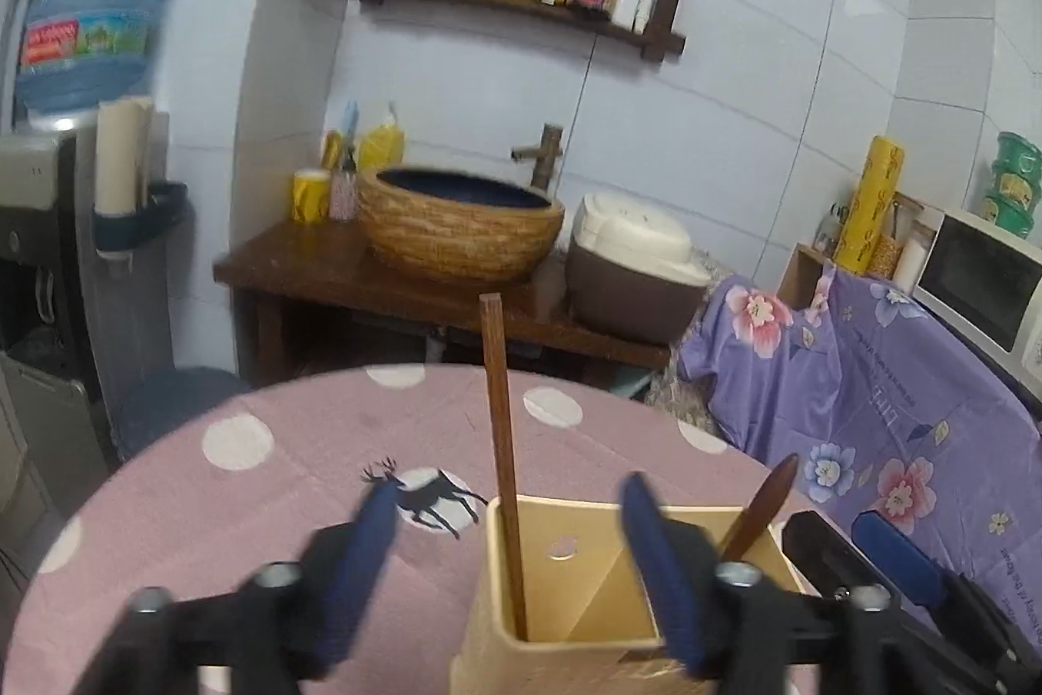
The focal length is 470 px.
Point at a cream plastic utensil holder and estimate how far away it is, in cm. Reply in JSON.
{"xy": [569, 685], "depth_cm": 15.9}
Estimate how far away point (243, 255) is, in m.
0.72
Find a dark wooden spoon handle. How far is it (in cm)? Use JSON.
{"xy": [758, 507], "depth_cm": 19.9}
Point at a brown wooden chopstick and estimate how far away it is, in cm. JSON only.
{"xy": [504, 460], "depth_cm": 17.6}
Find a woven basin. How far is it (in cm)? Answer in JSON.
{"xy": [457, 222], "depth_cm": 68.2}
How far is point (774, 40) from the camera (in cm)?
83.7
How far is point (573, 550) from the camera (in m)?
0.21
